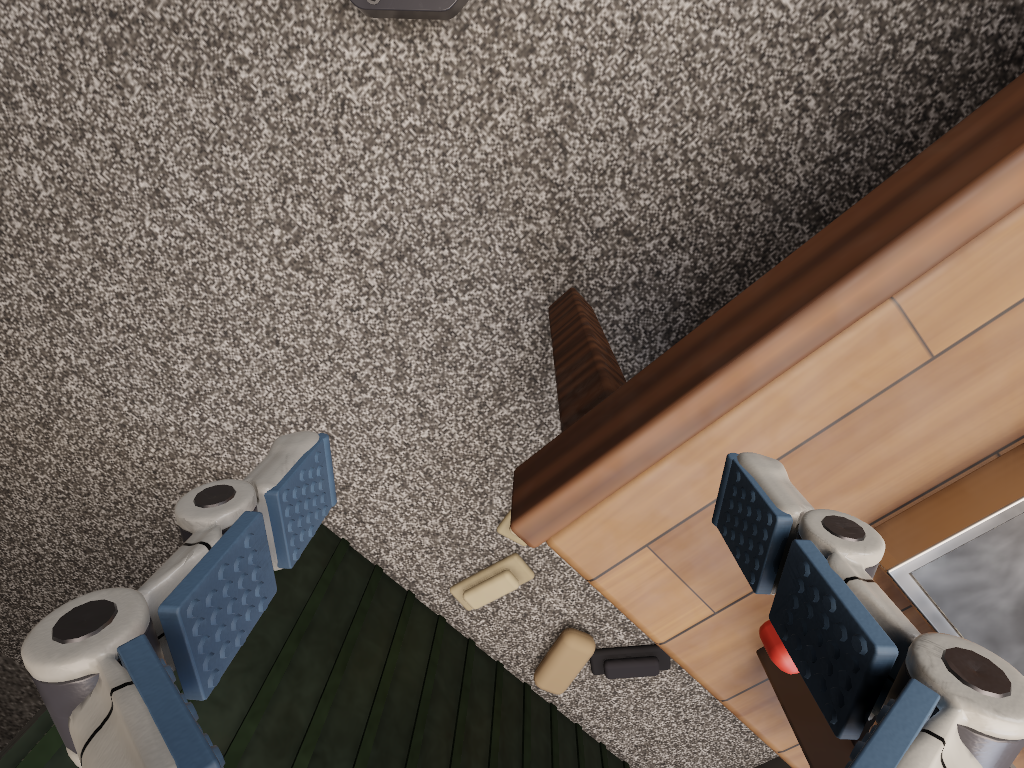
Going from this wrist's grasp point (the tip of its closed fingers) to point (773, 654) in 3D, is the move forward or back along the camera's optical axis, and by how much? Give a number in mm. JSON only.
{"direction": "forward", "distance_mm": 146}

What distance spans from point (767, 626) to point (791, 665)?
0.022m

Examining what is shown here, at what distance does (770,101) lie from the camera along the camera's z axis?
2.829 ft

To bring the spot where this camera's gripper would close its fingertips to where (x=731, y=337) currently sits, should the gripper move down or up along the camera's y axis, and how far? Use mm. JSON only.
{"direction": "up", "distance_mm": 57}

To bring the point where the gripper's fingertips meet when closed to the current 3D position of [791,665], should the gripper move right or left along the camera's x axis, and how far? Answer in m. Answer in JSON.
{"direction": "right", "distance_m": 0.154}

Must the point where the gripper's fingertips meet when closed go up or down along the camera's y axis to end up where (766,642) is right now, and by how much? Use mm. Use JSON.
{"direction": "down", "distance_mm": 126}

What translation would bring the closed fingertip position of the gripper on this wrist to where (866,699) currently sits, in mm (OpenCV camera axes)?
(54, 26, -57)

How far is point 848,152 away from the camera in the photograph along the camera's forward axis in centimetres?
88.7

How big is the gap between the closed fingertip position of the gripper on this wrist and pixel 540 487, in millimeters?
252

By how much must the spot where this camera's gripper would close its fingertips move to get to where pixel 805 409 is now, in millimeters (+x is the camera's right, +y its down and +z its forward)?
(190, -9, 188)

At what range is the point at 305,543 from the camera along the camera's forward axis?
123 millimetres

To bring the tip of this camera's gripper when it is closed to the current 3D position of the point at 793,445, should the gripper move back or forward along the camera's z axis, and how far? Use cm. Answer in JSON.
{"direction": "forward", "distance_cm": 19.8}

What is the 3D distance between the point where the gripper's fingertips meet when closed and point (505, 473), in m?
1.051

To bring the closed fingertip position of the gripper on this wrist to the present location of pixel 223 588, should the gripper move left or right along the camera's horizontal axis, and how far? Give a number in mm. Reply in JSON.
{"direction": "left", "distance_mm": 56}

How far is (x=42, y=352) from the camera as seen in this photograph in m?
1.103

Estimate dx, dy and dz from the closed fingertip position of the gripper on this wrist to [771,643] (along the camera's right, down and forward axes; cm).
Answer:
(14.7, 12.5, 15.0)

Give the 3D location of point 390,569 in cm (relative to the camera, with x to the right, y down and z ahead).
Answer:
(-31.9, 48.7, 129.8)

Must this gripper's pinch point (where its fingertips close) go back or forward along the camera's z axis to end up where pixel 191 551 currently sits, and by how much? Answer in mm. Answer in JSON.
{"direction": "back", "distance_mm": 47}
